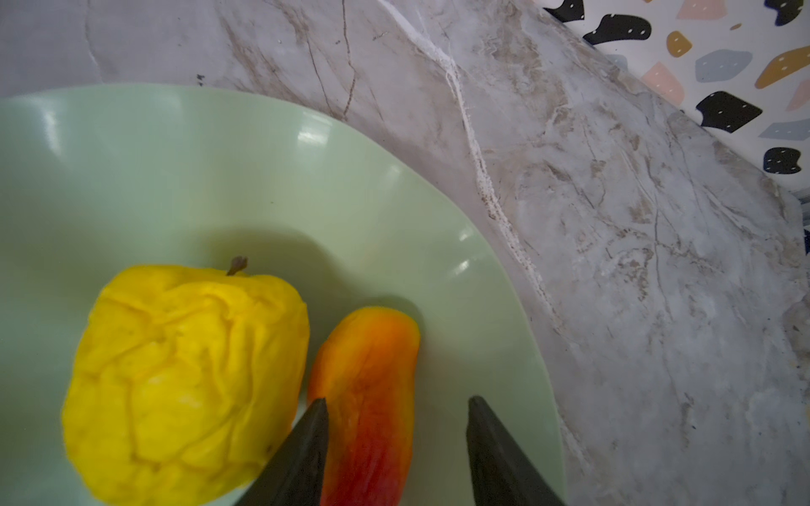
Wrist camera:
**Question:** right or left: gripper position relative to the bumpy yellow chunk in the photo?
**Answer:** right

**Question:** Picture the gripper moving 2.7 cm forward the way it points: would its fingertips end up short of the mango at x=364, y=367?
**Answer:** no

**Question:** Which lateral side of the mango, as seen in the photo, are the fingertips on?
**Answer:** right

